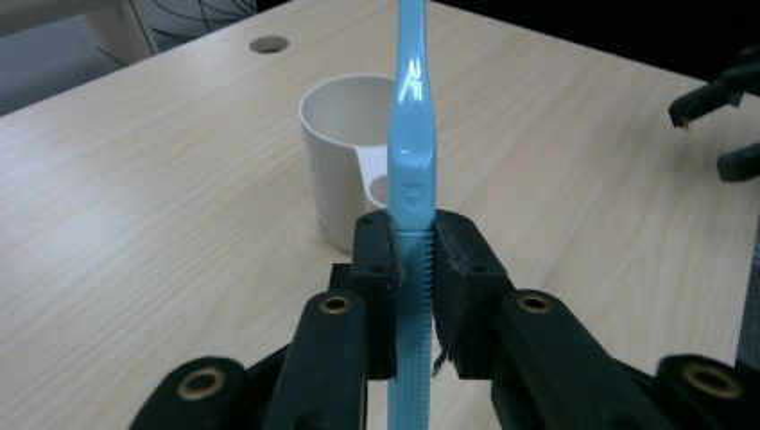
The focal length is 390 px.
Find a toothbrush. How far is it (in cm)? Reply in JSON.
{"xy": [413, 115], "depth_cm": 8.9}
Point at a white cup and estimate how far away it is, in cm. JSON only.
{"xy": [345, 110], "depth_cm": 25.3}
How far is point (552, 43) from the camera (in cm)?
49.7
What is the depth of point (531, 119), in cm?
38.6
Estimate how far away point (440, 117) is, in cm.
38.3
